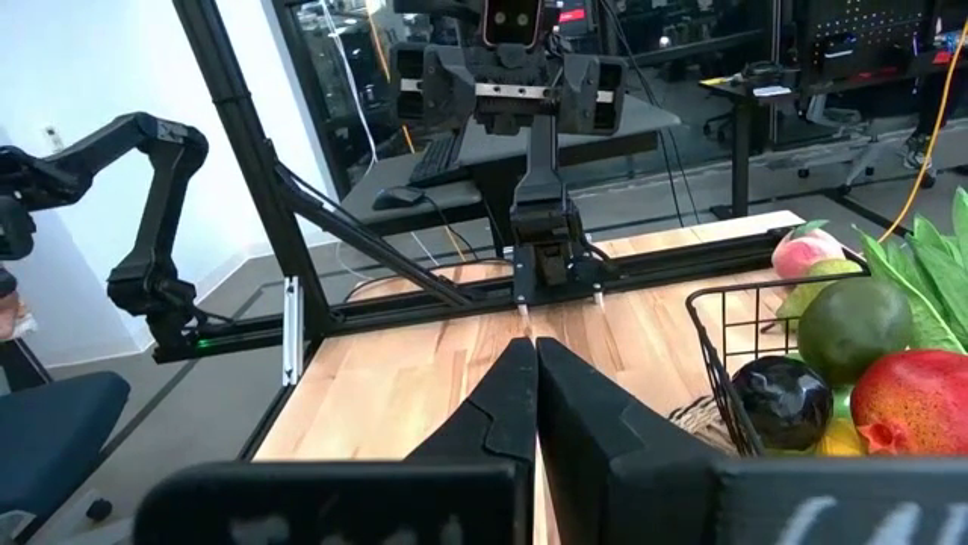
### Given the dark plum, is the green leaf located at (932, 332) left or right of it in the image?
right

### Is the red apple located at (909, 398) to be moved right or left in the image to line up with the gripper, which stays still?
left

